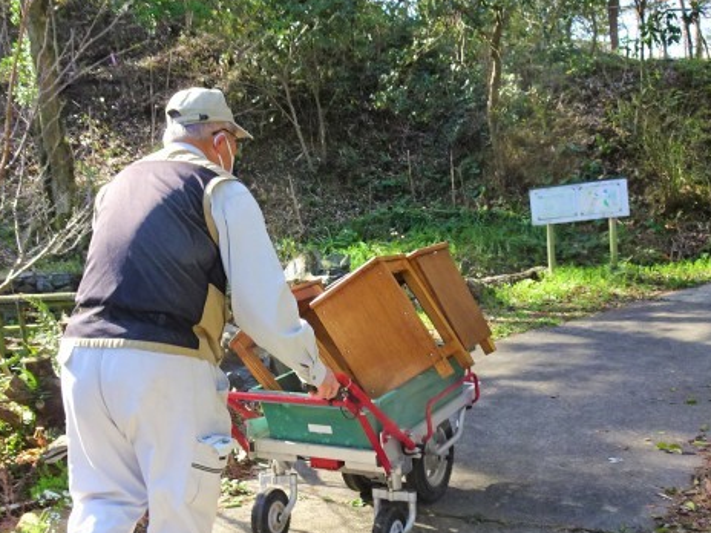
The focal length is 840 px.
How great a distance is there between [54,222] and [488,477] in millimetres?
8646

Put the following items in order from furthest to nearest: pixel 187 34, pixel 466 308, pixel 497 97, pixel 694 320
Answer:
pixel 187 34, pixel 497 97, pixel 694 320, pixel 466 308

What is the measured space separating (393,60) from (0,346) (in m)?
10.6

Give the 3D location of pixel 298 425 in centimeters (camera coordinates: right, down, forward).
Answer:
(-26, 73, 382)

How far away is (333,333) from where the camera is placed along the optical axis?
3547mm

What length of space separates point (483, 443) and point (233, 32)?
11.9 metres

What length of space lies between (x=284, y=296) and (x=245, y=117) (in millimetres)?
14775

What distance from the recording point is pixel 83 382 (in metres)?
2.76

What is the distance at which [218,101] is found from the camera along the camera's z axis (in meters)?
3.12

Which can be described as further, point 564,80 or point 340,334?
point 564,80

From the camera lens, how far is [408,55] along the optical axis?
1480 centimetres

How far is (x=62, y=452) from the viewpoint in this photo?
205 inches

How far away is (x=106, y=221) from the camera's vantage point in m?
2.91

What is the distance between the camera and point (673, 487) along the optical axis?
446 cm

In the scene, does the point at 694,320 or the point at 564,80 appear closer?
the point at 694,320

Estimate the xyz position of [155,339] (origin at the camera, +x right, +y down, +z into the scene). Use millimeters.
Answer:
(-657, 239, 2735)

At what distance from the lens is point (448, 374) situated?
163 inches

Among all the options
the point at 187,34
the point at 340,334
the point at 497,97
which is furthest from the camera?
the point at 187,34

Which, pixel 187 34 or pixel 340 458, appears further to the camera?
pixel 187 34

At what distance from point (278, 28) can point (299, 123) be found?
2758 millimetres

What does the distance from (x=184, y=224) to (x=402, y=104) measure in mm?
12907

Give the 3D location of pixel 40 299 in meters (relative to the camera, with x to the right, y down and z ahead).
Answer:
(-2.62, 0.27, 6.90)

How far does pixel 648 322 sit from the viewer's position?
27.6 feet
